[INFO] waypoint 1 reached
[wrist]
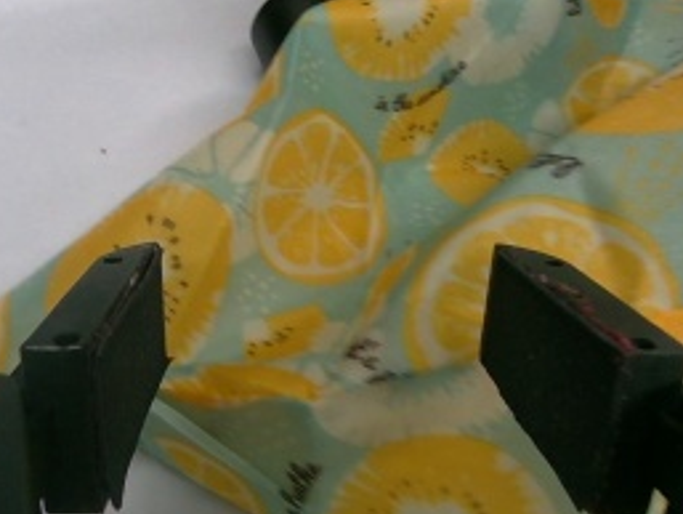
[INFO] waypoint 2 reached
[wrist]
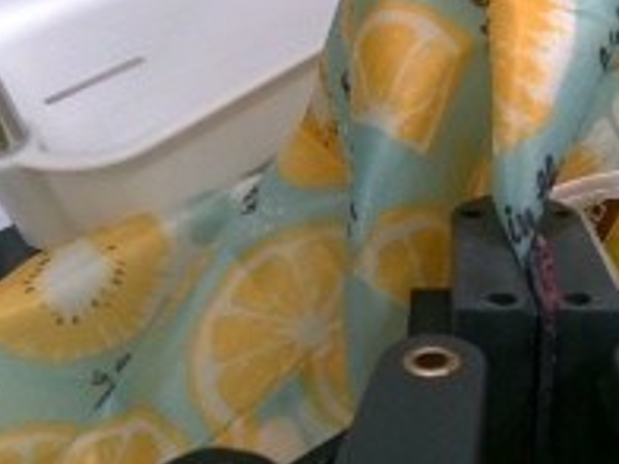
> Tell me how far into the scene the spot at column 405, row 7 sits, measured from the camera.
Roughly 10.6 cm.
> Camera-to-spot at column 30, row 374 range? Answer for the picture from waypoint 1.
Looks like 6.3 cm.
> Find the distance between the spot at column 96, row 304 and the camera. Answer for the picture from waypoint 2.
Maybe 18.5 cm.
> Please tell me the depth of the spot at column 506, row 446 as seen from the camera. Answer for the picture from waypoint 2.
I'd estimate 7.7 cm.
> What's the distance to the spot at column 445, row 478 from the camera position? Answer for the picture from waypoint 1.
The camera is 11.9 cm from the spot at column 445, row 478.
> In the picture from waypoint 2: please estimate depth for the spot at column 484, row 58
10.7 cm.
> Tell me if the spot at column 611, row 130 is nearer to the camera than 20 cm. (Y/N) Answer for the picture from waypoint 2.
Y
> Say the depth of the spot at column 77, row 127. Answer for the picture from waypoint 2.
Maybe 23.5 cm.
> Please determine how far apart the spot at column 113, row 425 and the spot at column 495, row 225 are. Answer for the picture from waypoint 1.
Around 8.4 cm.
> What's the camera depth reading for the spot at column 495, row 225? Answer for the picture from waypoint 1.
About 12.2 cm from the camera.
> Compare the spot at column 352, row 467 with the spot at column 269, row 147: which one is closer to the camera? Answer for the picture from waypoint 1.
the spot at column 352, row 467
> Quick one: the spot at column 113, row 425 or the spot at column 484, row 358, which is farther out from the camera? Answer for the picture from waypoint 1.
Farther: the spot at column 484, row 358
